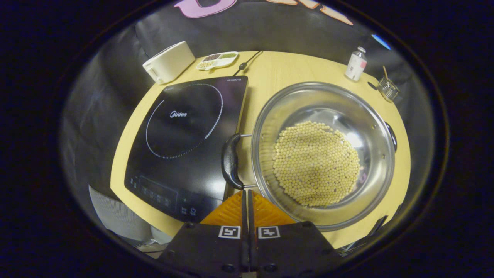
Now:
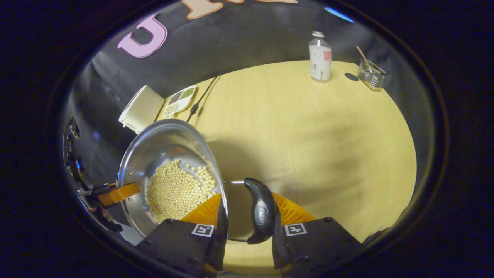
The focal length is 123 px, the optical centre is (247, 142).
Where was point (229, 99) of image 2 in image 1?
[277, 69]
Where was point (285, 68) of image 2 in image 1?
[323, 63]
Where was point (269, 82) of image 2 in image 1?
[312, 68]
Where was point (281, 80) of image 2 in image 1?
[321, 69]
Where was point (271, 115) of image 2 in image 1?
hidden
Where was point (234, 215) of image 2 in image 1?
hidden
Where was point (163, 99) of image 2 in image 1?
[195, 58]
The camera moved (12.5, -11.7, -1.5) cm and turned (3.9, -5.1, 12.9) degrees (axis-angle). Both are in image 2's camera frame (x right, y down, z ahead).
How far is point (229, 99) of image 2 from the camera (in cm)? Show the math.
In image 1: (277, 69)
Lens distortion: too large to triangulate
Depth ≈ 36.4 cm
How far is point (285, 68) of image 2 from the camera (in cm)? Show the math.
In image 1: (323, 63)
Lens distortion: too large to triangulate
Depth ≈ 36.2 cm
